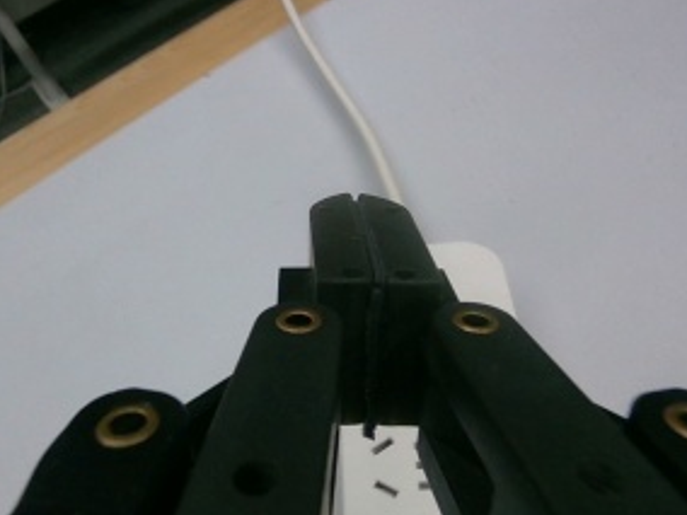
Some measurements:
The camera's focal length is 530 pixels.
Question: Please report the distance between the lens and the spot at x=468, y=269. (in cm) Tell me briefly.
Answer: About 21.5 centimeters from the camera.

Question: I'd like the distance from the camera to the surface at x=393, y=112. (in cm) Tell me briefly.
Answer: Maybe 32.3 centimeters.

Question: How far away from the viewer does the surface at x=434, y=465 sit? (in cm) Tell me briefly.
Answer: The surface at x=434, y=465 sits about 8.2 centimeters away.

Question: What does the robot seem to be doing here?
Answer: Possibly handling a power strip

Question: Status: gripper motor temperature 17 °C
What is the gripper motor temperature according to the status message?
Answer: The gripper motor temperature is 17 °C.

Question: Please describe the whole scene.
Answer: A black gripper with brass-colored rings at its joints reaches over a pale surface, with its two fingers closed together. Beneath it is a white object with dark slots that looks like a power strip, and a white cord runs away from it toward the top of the view. A wooden edge crosses the upper left corner, with a dark area beyond it.

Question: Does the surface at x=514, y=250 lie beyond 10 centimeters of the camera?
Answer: Yes

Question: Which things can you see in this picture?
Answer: A black gripper, a white slotted object that looks like a power strip, a white cord, a pale surface and a wooden edge.

